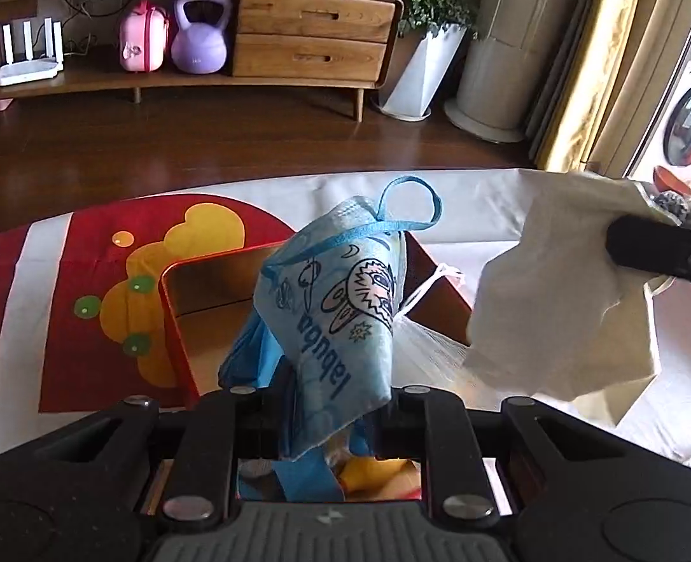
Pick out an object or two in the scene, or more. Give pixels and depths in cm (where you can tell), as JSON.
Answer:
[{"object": "pale blue printed face mask", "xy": [333, 312], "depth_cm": 11.3}, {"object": "white cloth", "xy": [555, 300]}, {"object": "desk", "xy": [14, 326], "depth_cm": 28.4}, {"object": "open red box", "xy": [181, 312]}]

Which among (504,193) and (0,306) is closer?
(0,306)

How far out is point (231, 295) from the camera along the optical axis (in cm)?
32.7

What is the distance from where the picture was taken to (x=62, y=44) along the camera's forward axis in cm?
131.1

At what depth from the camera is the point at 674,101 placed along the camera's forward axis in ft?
4.845

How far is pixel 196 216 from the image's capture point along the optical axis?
40.6cm

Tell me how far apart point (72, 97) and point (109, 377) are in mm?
1565

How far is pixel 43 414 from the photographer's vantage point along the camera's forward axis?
0.249m

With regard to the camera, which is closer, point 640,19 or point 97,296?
point 97,296

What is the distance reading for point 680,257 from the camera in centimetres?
14.7

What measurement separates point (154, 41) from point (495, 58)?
1.188 meters

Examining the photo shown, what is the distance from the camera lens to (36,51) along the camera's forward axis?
1.210 meters

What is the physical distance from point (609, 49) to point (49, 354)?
5.686ft

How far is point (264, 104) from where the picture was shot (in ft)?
5.235

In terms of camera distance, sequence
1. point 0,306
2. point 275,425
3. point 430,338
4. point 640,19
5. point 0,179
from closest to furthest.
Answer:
point 275,425
point 430,338
point 0,306
point 0,179
point 640,19

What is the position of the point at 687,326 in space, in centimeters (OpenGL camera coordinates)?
(36.1, -5.4, -40.6)

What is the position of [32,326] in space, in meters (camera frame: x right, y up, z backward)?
(-0.224, -0.036, -0.289)

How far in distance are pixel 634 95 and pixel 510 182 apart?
138.7cm
